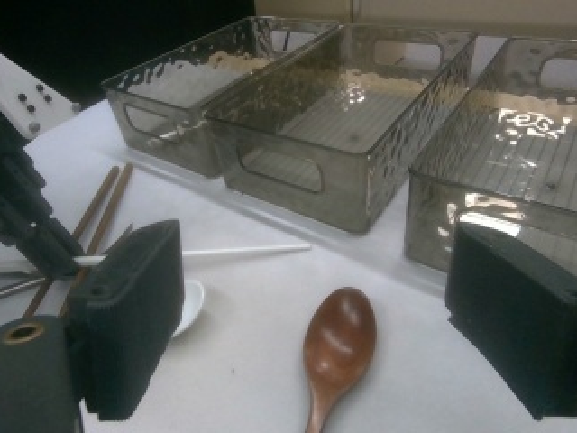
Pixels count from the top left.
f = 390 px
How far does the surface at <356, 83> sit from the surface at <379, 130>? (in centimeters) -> 11.7 cm
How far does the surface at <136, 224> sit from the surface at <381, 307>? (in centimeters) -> 22.7 cm
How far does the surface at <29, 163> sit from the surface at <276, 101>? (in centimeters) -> 24.6 cm
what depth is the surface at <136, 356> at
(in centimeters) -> 7.0 cm
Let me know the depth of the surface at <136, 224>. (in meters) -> 0.353 m
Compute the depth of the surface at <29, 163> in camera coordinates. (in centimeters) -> 28.0 cm
